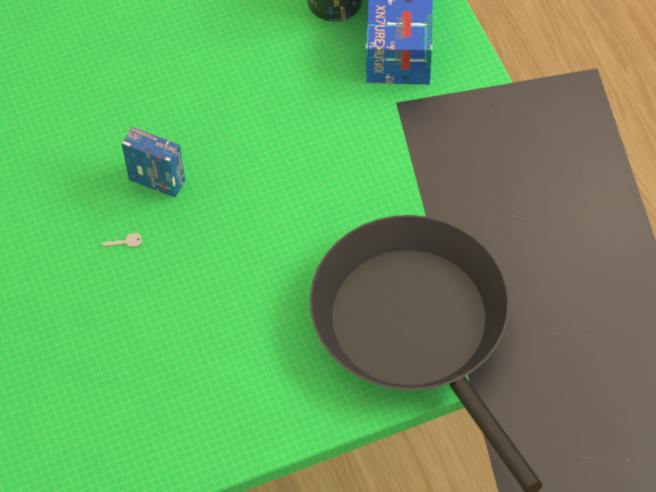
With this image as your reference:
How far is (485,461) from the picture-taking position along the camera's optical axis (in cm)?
274.4

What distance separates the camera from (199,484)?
208.3cm

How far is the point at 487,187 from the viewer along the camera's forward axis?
2283 millimetres

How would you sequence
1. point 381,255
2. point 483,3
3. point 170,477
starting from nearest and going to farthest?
point 170,477 → point 381,255 → point 483,3

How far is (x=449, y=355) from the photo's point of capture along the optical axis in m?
2.16

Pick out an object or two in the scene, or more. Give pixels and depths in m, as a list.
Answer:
- key (129, 241): 2.247 m
- box (153, 161): 2.228 m

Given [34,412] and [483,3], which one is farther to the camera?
[483,3]

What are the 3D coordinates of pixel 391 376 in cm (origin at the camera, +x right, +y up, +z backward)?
(7.6, -15.6, -214.5)

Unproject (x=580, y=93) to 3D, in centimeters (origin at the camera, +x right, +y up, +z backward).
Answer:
(33.2, 19.9, -235.5)

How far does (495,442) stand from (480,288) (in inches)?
9.24

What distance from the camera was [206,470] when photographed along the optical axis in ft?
6.86

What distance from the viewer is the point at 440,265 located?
2.22m

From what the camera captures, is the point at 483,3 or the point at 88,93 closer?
the point at 88,93

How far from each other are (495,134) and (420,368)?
1.169 feet

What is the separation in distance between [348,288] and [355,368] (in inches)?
4.74

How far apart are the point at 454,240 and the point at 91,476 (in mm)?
525

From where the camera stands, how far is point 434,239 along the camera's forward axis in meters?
2.22

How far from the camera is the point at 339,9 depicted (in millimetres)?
2392
